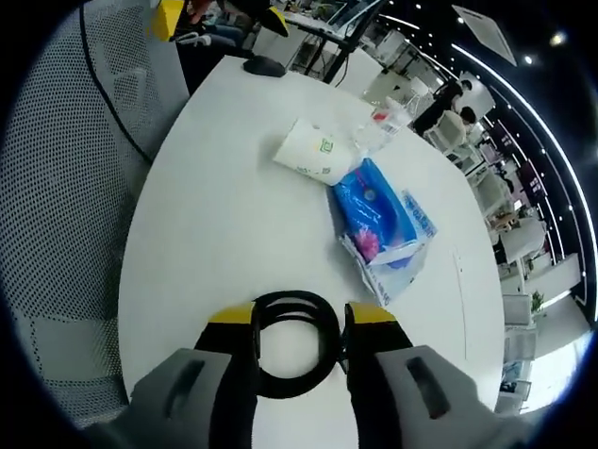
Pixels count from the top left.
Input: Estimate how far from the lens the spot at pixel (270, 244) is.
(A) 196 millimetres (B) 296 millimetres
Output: A
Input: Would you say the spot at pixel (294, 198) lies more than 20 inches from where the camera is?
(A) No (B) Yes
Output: A
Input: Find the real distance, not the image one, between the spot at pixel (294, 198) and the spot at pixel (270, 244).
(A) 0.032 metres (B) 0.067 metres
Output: B
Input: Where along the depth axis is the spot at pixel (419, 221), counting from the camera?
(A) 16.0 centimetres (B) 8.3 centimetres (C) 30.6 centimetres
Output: C
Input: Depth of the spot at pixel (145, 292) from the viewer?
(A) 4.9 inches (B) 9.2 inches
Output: A
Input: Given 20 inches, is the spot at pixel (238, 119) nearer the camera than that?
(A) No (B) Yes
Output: B
